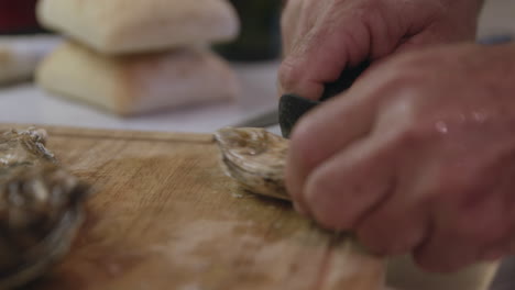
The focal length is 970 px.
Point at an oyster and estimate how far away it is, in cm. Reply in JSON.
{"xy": [254, 159], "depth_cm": 40.1}
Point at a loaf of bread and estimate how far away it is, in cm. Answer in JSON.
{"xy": [138, 79], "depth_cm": 62.5}
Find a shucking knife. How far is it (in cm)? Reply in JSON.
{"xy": [305, 104], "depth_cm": 40.3}
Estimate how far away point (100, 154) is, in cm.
45.5
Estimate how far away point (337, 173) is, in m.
0.346
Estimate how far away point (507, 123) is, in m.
0.339
